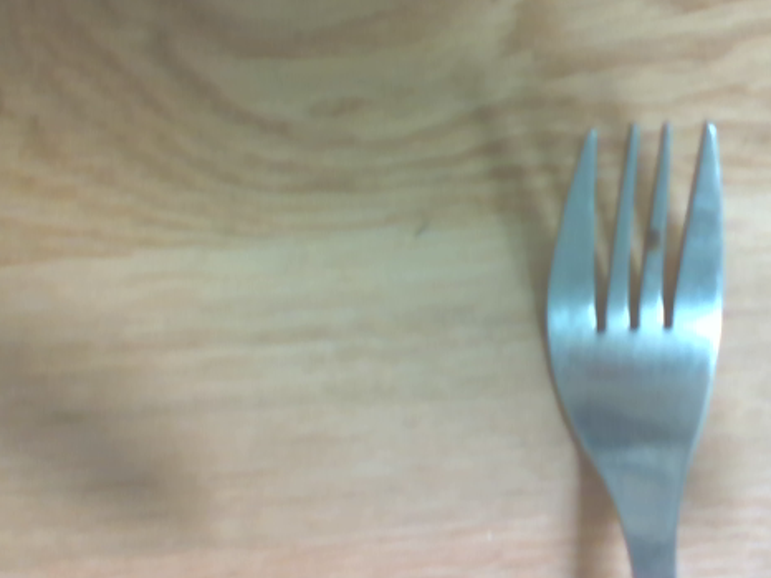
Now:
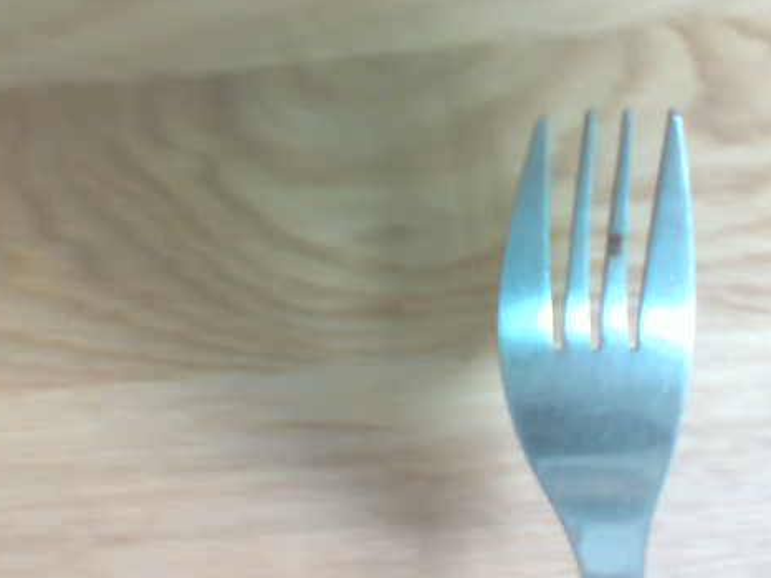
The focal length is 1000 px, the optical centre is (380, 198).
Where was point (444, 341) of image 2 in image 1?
[398, 216]
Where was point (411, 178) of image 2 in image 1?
[363, 49]
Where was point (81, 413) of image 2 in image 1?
[33, 289]
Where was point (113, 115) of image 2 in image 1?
out of view
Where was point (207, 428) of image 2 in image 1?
[160, 303]
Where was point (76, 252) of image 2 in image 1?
[25, 126]
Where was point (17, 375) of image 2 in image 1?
out of view
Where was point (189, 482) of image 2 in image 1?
[143, 358]
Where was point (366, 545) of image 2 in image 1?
[321, 420]
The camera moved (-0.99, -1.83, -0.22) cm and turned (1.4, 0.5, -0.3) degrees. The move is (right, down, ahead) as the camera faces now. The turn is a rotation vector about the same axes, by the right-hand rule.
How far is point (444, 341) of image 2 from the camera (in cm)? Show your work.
Match in image 1: (398, 216)
Lens distortion: small
With the camera's turn undone = (398, 216) rotated by (-1.4, -0.5, 0.3) degrees = (389, 241)
Parallax in y = 241 - 341 = -100 px
Pixels from centre = 241 - 198 = 43 px
Depth = (focal length * move down - pixels from centre * move ahead) / parallax = (1000 * (-1.83) - 43 * (-0.22)) / (-100) = (-1830 - (-9.46)) / (-100) = -1820.54 / (-100) = 18.2 cm
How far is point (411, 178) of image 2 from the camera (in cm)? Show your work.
Match in image 1: (363, 49)
Lens distortion: small
With the camera's turn undone = (363, 49) rotated by (-1.4, -0.5, 0.3) degrees = (355, 74)
Parallax in y = 74 - 178 = -104 px
Pixels from centre = 74 - 198 = -124 px
Depth = (focal length * move down - pixels from centre * move ahead) / parallax = (1000 * (-1.83) - (-124) * (-0.22)) / (-104) = (-1830 - 27.28) / (-104) = -1857.28 / (-104) = 17.9 cm
